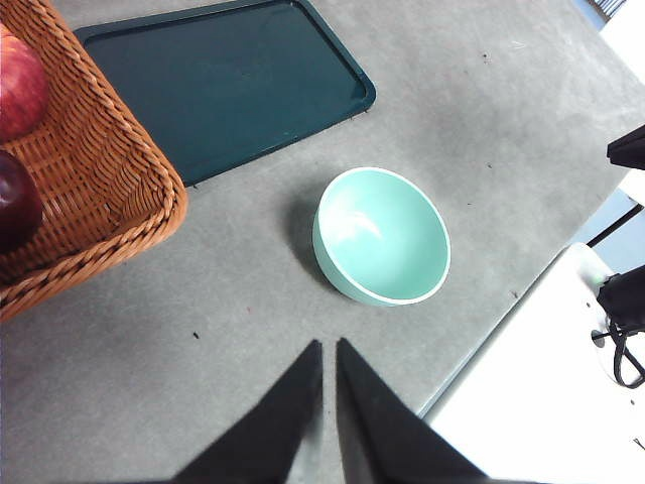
Question: What's farther from the viewpoint: the tray @ (221, 82) or the plum @ (15, 199)?
(A) the tray (B) the plum
Answer: (A)

Question: How far into the scene is the teal bowl @ (383, 235), counting from the camera?
(A) 16.8 inches (B) 8.9 inches (C) 4.7 inches
Answer: (A)

Question: In terms of distance from the camera, does the surface at (67, 192) exceed the surface at (472, 314)?
(A) Yes (B) No
Answer: (B)

Question: what is distance between the tray @ (221, 82) and the plum @ (15, 199)
(A) 8.8 inches (B) 5.1 inches
Answer: (A)

Question: The surface at (179, 211) and the surface at (258, 228): which one is nearer to the camera?
(A) the surface at (258, 228) (B) the surface at (179, 211)
Answer: (B)

Question: Tell me the distance from the camera to the surface at (14, 319).
(A) 108.6 inches (B) 11.2 inches (C) 23.9 inches (D) 50.9 inches
Answer: (B)

Question: does the camera sit more than 5.8 inches from the surface at (70, 455)
(A) No (B) Yes
Answer: (B)

